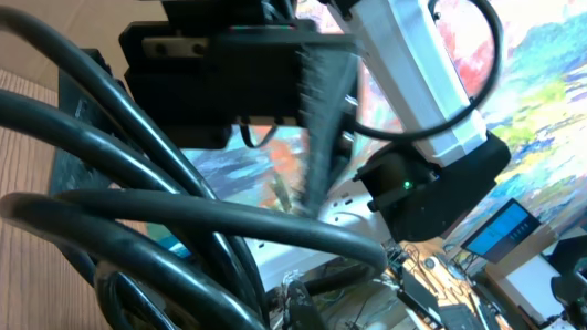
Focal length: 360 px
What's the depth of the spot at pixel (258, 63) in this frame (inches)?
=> 6.7
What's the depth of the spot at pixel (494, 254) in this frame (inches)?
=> 85.9
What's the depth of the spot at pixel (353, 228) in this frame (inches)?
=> 14.5
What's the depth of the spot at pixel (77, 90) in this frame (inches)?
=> 5.9
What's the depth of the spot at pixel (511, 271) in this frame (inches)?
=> 145.7
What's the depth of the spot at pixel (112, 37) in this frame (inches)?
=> 27.1
